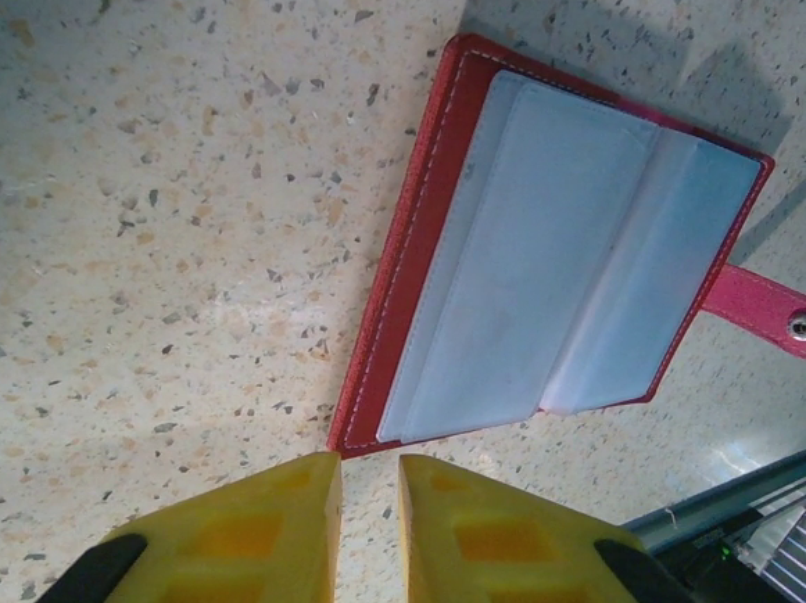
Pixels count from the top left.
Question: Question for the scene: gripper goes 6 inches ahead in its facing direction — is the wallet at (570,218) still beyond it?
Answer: No

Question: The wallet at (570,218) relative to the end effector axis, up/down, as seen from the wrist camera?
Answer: Up: 1.0 inches

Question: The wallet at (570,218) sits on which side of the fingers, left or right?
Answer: Right

